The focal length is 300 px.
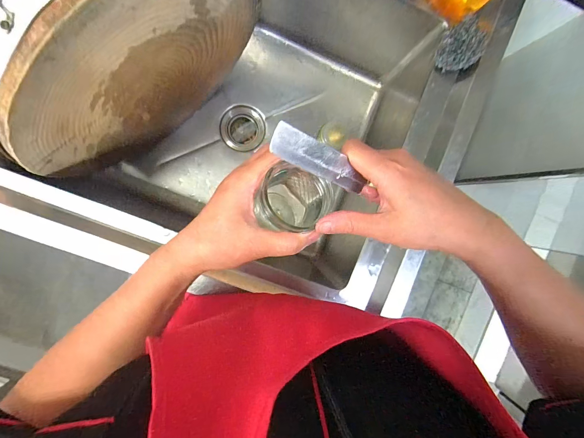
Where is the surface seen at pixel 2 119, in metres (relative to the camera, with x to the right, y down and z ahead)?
(-0.322, -0.110, 0.336)

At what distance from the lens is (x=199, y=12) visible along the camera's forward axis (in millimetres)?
437

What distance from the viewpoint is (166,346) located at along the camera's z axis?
0.205 metres

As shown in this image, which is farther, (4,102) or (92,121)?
(92,121)

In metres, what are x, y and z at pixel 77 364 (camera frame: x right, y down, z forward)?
(-0.167, 0.114, 0.235)

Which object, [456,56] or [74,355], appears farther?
[456,56]

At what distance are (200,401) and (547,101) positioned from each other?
2.230 ft

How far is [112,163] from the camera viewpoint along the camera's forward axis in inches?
27.65

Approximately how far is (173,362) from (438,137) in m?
0.517

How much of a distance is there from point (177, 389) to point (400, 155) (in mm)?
228

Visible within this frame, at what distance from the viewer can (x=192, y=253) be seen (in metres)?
0.247

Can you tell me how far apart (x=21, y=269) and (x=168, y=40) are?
4.145 feet

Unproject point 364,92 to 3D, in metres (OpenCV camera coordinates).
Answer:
(0.192, -0.335, 0.799)

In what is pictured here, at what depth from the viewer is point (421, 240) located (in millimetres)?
246

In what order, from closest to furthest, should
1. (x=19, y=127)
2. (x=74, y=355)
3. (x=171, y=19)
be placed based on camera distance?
1. (x=74, y=355)
2. (x=19, y=127)
3. (x=171, y=19)

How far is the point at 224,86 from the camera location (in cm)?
74.6

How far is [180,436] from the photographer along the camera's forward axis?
14.3 cm

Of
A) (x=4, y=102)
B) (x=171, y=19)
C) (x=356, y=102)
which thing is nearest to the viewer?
(x=4, y=102)

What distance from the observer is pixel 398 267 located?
515 mm

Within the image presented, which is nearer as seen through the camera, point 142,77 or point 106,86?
point 106,86

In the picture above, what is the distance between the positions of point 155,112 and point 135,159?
0.169m

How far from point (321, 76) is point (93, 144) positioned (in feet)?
1.777

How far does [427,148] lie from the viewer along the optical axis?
0.524 m
